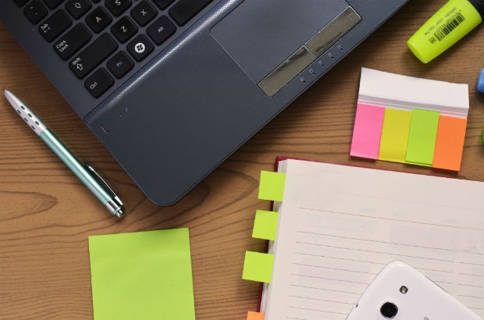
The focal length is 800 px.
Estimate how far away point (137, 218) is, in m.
0.631
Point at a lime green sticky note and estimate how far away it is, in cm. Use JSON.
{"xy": [422, 136], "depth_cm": 62.9}
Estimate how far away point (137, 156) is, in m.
0.598
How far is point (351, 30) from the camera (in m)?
0.603
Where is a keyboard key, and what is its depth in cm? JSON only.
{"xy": [93, 55], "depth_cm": 58.4}
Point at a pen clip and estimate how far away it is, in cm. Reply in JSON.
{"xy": [102, 182], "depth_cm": 62.6}
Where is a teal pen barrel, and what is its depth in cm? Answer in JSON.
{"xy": [75, 165], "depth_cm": 61.8}
